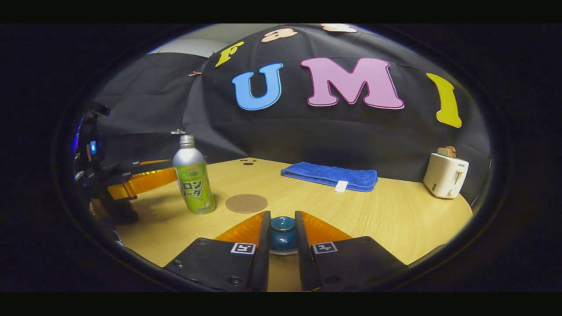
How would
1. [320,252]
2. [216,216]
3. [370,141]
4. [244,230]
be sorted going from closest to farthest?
[320,252]
[244,230]
[216,216]
[370,141]

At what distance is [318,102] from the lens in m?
0.44

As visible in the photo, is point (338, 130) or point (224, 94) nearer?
point (338, 130)

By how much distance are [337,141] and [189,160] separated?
50.0 cm

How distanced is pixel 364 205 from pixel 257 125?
642mm

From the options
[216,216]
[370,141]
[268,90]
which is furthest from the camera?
[268,90]

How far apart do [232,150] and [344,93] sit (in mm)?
836

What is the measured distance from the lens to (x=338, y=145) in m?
0.49

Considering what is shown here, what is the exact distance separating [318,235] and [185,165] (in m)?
0.24

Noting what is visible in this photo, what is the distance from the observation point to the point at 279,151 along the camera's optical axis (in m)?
0.69

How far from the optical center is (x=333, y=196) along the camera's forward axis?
1.058 feet

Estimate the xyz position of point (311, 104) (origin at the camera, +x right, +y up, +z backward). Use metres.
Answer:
(0.119, 0.289, -0.462)

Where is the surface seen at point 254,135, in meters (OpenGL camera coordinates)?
(-0.151, 0.214, -0.728)

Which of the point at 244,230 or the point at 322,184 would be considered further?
the point at 322,184

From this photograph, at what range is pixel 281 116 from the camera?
1.878ft

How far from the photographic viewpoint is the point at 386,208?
23.1cm

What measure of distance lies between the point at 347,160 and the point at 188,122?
42.03 inches

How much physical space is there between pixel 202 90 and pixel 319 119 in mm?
949

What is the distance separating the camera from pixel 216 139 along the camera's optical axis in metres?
0.90

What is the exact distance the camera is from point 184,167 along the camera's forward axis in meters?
0.19

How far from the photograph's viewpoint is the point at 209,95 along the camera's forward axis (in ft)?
2.42

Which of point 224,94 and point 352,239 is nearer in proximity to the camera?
point 352,239

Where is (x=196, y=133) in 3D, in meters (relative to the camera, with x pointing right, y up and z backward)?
(-0.631, 0.300, -0.803)
